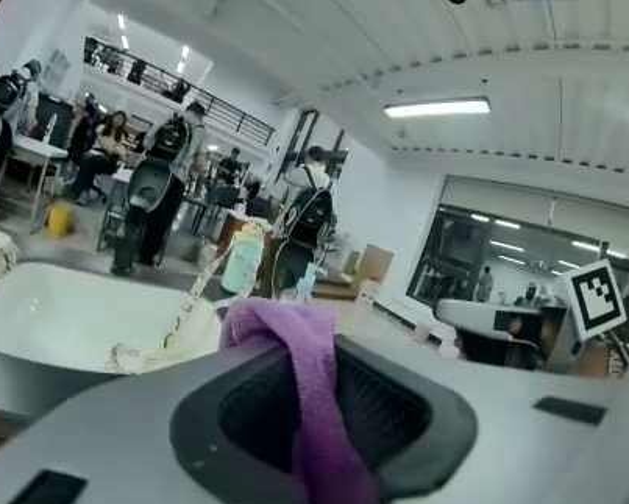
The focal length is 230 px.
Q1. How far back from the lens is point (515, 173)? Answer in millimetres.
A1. 2738 millimetres

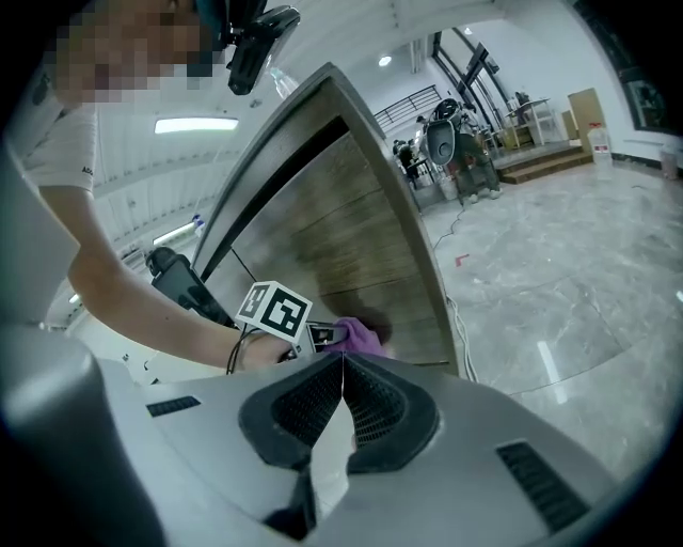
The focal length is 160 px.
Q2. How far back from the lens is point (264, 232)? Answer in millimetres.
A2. 289 millimetres

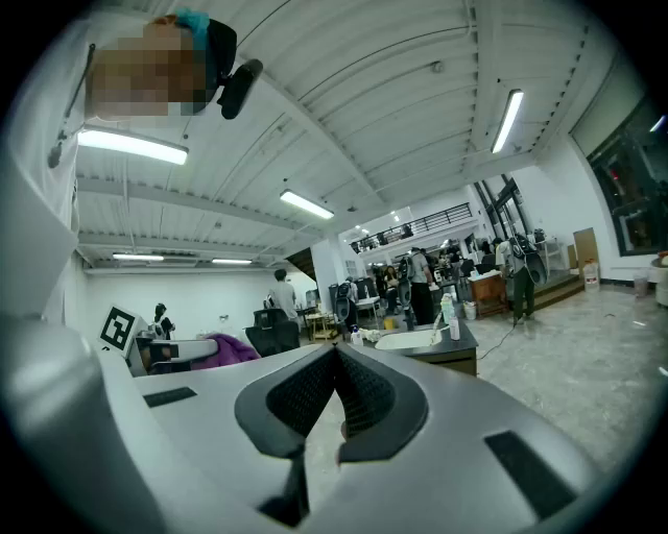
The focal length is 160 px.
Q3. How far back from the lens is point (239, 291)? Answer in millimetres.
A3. 4707 millimetres

